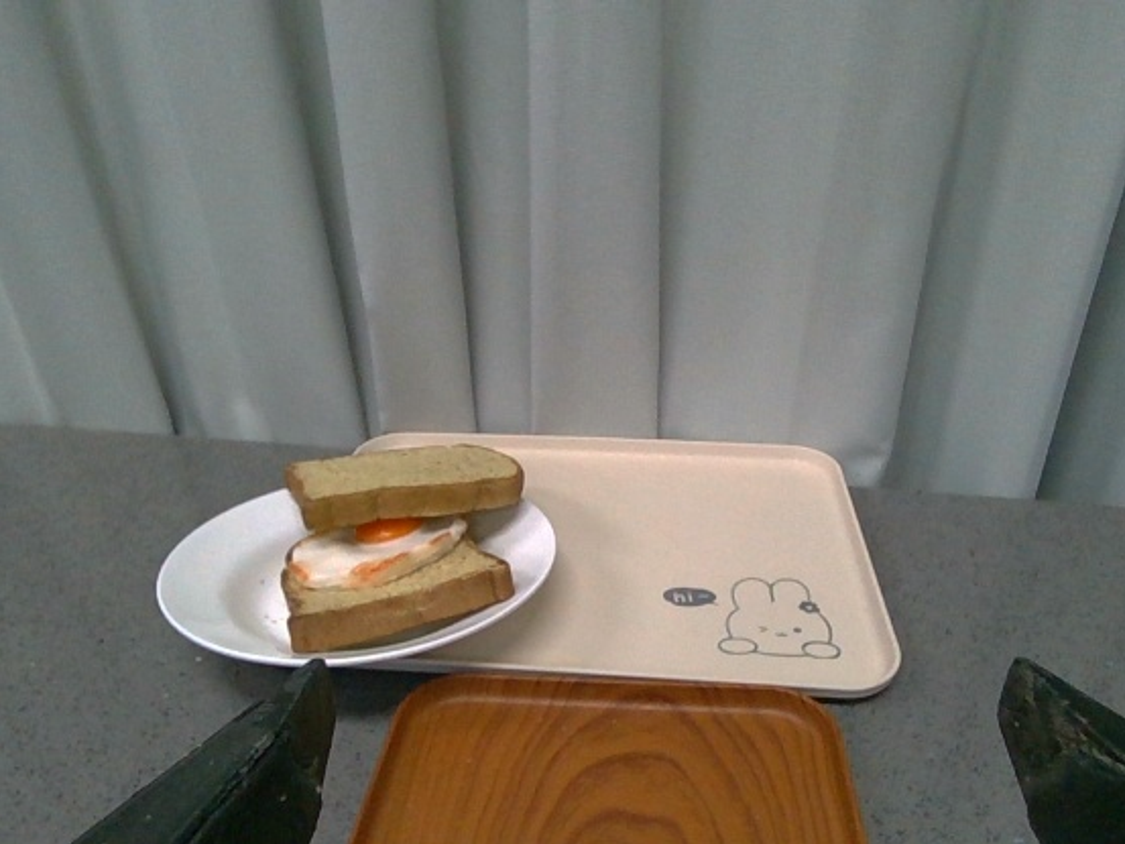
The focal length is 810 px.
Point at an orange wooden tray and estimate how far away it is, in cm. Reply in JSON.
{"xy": [595, 832], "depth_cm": 36.0}
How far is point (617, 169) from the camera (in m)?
0.531
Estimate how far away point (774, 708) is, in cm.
41.8
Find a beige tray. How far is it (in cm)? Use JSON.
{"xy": [747, 509], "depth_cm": 58.3}
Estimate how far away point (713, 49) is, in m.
0.502
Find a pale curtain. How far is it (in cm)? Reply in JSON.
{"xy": [584, 204], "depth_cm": 54.4}
